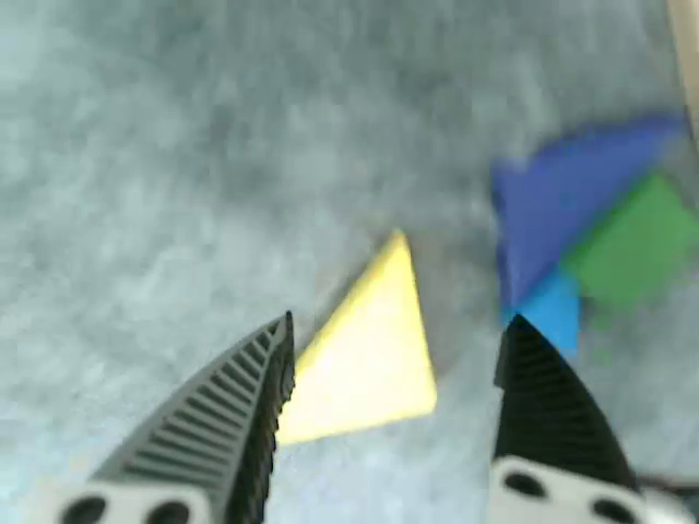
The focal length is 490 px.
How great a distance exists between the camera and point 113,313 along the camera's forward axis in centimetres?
14.7

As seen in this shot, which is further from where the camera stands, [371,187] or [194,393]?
[371,187]

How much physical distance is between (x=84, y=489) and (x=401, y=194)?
9.8cm

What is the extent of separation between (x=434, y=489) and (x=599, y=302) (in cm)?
11.2

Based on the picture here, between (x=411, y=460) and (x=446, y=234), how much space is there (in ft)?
0.36

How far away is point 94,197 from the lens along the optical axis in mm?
128

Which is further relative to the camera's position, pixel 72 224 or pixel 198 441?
pixel 72 224

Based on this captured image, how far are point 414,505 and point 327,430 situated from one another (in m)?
0.08

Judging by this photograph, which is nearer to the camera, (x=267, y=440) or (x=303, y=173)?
(x=267, y=440)

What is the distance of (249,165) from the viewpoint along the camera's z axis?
0.416 feet

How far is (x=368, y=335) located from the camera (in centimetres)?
15.8

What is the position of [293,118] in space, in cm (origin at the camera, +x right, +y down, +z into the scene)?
(-1.4, -3.6, 12.2)

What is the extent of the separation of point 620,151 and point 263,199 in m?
0.10

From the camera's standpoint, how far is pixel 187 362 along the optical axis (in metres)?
0.16

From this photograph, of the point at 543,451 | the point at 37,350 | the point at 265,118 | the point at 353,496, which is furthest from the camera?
the point at 353,496

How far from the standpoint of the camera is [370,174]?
0.13 m

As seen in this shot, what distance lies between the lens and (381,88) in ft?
0.39

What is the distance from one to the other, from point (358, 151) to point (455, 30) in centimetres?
3.6

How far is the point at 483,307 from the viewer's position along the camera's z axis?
164 mm

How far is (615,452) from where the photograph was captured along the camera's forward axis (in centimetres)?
8.1

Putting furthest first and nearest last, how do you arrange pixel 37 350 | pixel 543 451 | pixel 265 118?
1. pixel 37 350
2. pixel 265 118
3. pixel 543 451

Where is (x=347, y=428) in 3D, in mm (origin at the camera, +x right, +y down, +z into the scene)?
(0, 60, 183)

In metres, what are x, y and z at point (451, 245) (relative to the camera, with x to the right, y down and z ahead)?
(0.031, -0.006, 0.148)
